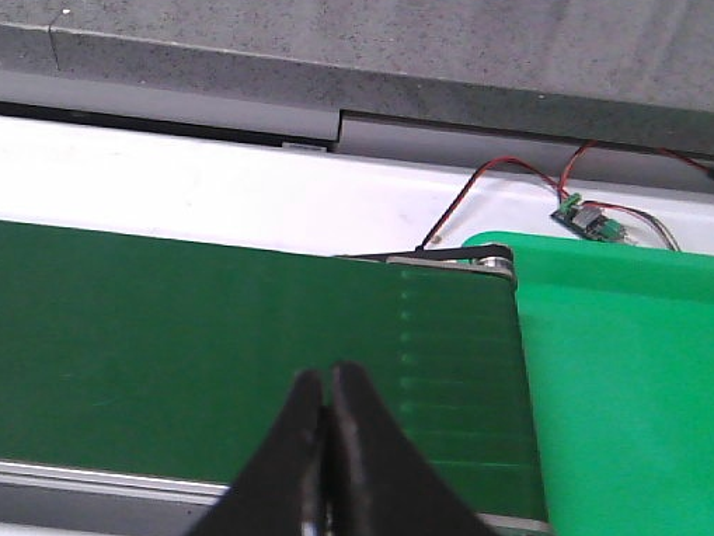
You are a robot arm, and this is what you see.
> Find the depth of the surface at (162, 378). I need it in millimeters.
346 mm
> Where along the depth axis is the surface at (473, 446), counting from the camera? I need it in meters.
0.343 m
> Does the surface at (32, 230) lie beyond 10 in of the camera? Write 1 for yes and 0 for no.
1
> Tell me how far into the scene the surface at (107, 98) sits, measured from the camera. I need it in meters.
0.565 m
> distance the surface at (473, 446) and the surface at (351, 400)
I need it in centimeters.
26.0 cm
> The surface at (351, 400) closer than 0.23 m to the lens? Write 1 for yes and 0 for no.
1
